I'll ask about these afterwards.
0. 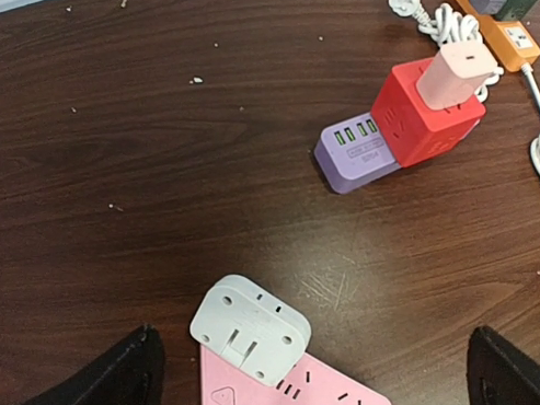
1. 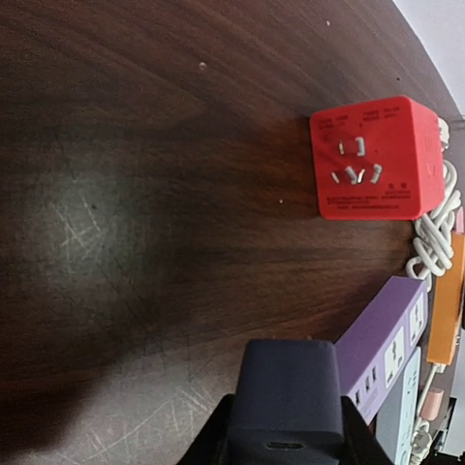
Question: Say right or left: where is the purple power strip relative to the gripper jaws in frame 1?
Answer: right

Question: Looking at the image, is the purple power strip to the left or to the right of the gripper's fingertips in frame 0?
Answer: right

